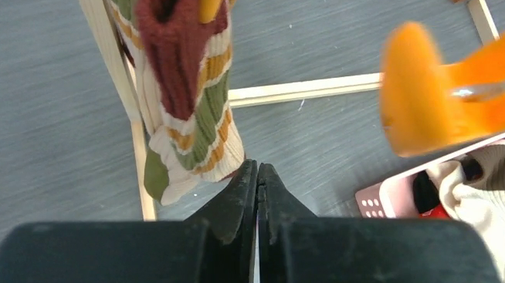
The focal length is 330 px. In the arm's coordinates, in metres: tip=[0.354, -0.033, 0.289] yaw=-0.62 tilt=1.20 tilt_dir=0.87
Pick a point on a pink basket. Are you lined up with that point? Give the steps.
Pink basket: pixel (385, 202)
Going straight down, the gripper lands at: (211, 212)
Gap right in the picture ≈ 0.184 m
Gap up in the picture ≈ 0.007 m
Picture right, in the arm's axes = (cos(yaw), sin(yaw)) = (cos(-0.62), sin(-0.62)) = (0.814, -0.581)
Picture up, in the arm's axes = (-sin(yaw), cos(yaw)) = (0.581, 0.814)
Move = gap right × picture right + gap up × picture up = 0.184 × (0.814, -0.581) + 0.007 × (0.581, 0.814) = (0.154, -0.101) m
Target = tip + move = (0.354, -0.033) + (0.154, -0.101) = (0.508, -0.134) m
Distance to move = √(0.154² + (-0.101)²) = 0.184 m
Lined up (within 0.02 m)? 0.184 ≥ 0.02, so no
